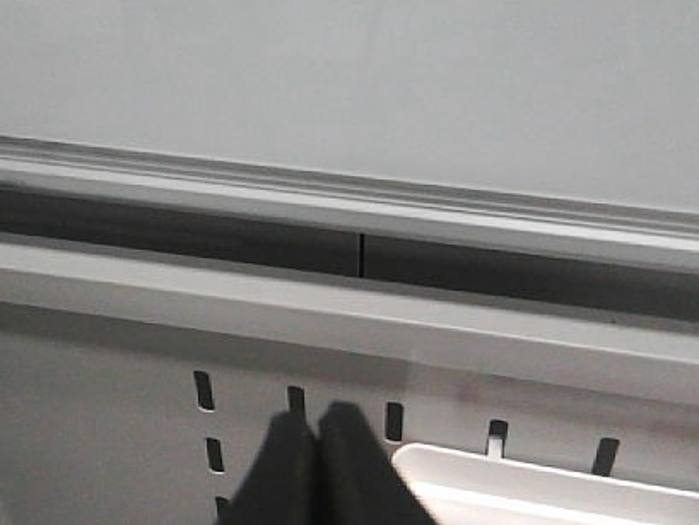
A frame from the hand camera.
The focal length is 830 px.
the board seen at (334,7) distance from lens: 24.1cm
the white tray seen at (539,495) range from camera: 35.1cm
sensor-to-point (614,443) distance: 34.8cm
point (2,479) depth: 43.6cm
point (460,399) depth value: 34.6cm
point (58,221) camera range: 31.7cm
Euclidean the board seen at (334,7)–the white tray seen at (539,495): 21.8cm
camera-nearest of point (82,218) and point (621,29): point (621,29)
